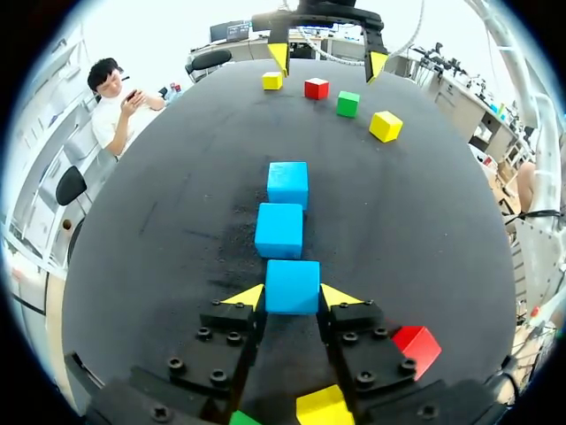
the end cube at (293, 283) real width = 32 mm
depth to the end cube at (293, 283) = 100 mm
